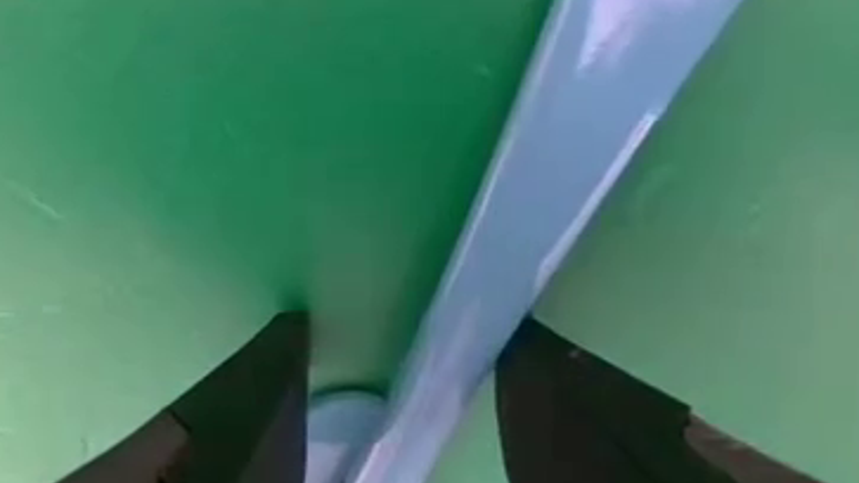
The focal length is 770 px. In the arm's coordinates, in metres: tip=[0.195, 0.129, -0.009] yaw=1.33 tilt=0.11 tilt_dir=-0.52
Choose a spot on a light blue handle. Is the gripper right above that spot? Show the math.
Light blue handle: at (609, 62)
Where the gripper would land: (404, 338)
Offset right in the image ~ 0.022 m
Offset up in the image ~ 0.041 m
Image right, in the arm's axes = (cos(yaw), sin(yaw)) = (cos(1.33), sin(1.33)) = (0.238, 0.971)
Image up, in the arm's axes = (-sin(yaw), cos(yaw)) = (-0.971, 0.238)
Move = offset right * image right + offset up * image up = 0.022 * (0.238, 0.971) + 0.041 * (-0.971, 0.238) = (-0.035, 0.031) m
Target = tip + move = (0.195, 0.129) + (-0.035, 0.031) = (0.160, 0.160) m
Distance to move = sqrt((-0.035)**2 + 0.031**2) = 0.047 m
Lined up (within 0.02 m)? 0.047 >= 0.02, so no
